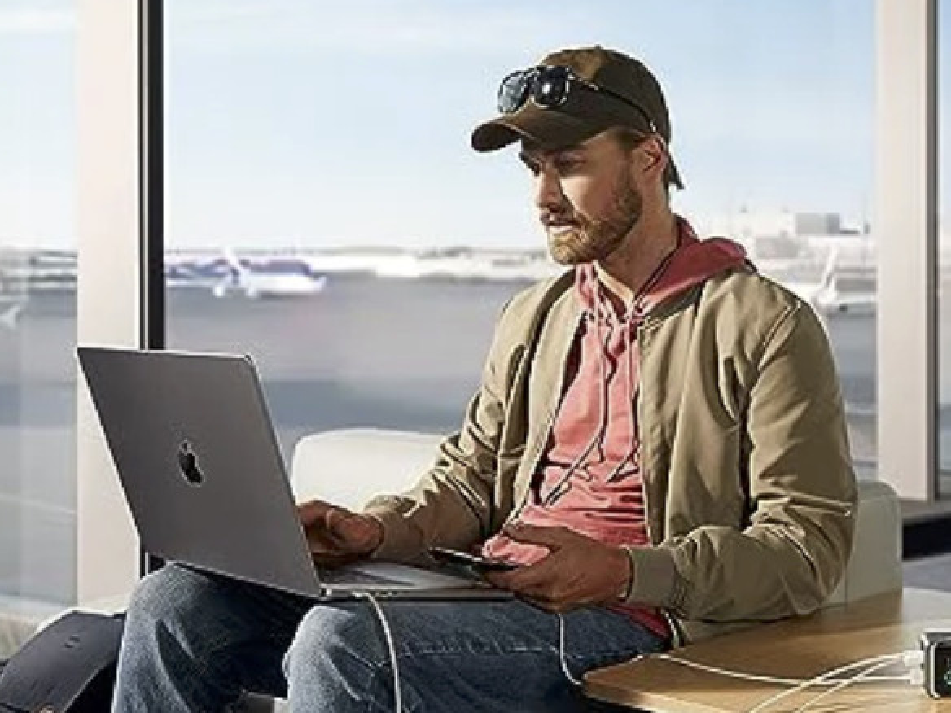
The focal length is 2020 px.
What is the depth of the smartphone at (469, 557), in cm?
236.3
